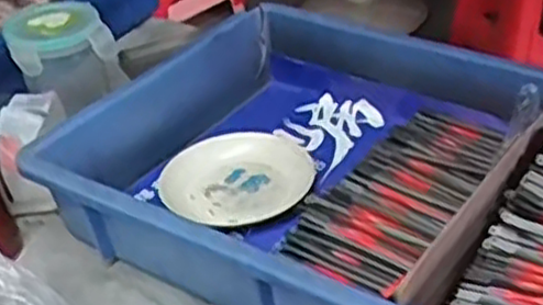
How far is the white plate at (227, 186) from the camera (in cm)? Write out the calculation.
Edges: (158, 195), (315, 164)
Real size ≈ 12.9 cm
Size in the image = √((315 − 158)² + (195 − 164)²) = 160 px
Focal length ≈ 790 px
Depth = focal length × real size ÷ size in the image = 790 × 12.9 ÷ 160 = 63.7 cm
